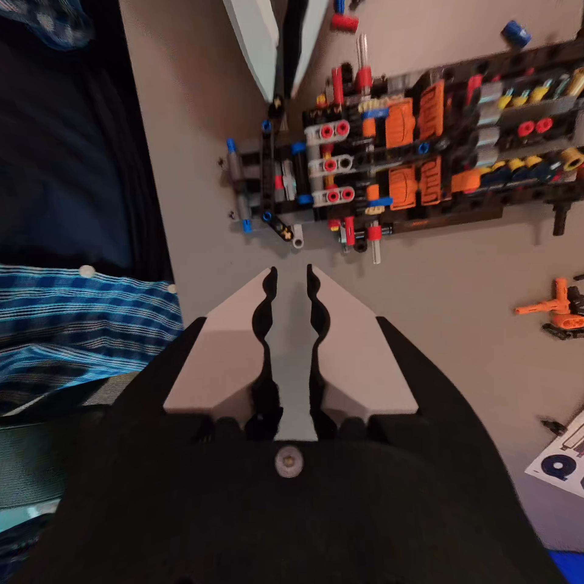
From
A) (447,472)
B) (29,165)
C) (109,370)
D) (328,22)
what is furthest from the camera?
(109,370)

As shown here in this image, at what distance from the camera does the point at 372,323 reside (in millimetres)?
91

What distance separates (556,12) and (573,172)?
8.8cm

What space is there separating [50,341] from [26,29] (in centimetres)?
23.3

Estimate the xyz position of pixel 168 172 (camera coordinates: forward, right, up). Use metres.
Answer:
(0.172, -0.087, 0.084)

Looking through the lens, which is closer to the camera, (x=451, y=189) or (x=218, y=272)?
(x=451, y=189)

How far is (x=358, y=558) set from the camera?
0.126ft

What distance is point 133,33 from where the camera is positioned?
0.15 metres

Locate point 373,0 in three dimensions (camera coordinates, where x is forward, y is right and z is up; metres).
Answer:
(0.141, 0.047, 0.167)

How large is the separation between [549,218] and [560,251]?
0.02 m

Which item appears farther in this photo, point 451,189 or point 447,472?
point 451,189

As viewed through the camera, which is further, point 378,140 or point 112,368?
point 112,368

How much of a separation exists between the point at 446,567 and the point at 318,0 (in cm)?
18.3

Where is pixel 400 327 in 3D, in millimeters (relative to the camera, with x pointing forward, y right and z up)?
(186, 83, -27)

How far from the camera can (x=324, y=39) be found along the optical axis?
14.7 cm

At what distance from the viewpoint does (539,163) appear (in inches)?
4.87

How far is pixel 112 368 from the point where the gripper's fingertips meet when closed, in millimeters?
223

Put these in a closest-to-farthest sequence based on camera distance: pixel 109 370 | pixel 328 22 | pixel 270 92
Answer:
pixel 270 92 → pixel 328 22 → pixel 109 370

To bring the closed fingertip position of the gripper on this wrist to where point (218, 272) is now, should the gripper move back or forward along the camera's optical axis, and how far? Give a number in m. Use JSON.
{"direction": "forward", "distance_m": 0.035}

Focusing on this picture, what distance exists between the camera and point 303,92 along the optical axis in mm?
154

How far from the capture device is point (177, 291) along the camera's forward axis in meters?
0.19

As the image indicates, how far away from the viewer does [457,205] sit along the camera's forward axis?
0.14m

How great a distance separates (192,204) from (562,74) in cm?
21.2

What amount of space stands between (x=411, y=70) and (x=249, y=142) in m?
0.11

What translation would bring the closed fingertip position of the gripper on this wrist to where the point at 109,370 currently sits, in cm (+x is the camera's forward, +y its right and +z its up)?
(9.2, -18.3, -9.3)

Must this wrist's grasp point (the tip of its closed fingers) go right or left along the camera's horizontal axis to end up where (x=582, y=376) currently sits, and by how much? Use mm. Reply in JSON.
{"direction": "right", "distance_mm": 216}

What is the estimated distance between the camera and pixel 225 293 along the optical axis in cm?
19.1
